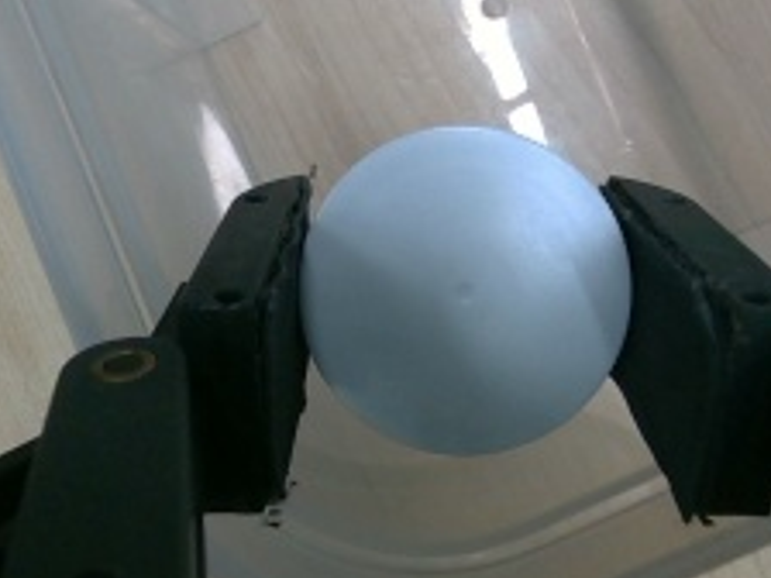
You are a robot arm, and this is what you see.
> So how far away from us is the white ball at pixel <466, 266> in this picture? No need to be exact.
Around 0.09 m
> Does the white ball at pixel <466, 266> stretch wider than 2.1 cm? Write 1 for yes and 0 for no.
1
